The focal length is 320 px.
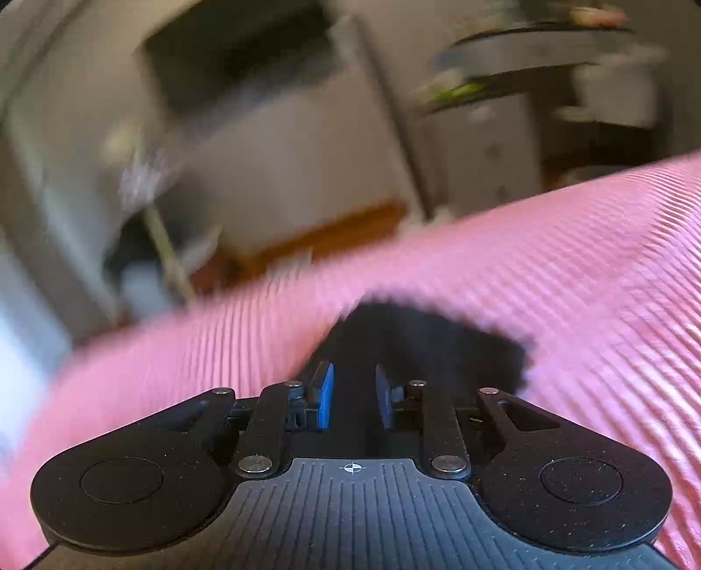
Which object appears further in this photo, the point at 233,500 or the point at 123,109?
the point at 123,109

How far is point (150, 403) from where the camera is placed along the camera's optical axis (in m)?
0.280

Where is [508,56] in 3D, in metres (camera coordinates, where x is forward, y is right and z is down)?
(0.783, 0.497, -0.768)

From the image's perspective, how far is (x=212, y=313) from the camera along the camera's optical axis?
386mm

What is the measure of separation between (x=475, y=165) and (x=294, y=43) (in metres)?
0.941

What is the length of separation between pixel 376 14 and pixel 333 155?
0.723 m

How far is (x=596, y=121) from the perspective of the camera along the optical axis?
79.2 cm

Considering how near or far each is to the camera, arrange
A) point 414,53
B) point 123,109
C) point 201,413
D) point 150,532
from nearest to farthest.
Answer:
1. point 150,532
2. point 201,413
3. point 414,53
4. point 123,109

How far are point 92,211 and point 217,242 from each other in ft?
3.885

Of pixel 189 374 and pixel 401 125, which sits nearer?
pixel 189 374

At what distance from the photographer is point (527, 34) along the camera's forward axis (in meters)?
0.710

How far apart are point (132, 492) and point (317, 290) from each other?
0.943ft

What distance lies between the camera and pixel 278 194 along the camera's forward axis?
1.632 m

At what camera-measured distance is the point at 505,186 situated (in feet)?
3.416

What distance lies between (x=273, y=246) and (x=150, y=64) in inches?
49.65

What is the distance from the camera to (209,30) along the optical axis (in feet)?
3.462

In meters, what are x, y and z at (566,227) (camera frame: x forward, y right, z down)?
(0.251, 0.192, -0.060)

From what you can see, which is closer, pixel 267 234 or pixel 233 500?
pixel 233 500

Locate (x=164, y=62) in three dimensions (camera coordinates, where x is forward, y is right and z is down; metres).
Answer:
(1.130, -0.942, -1.141)

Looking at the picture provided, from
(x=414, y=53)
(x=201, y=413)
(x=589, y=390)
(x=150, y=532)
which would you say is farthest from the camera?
(x=414, y=53)

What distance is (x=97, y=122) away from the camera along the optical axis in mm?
1356

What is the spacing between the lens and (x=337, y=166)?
153.8cm

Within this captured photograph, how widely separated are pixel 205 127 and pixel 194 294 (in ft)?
2.888
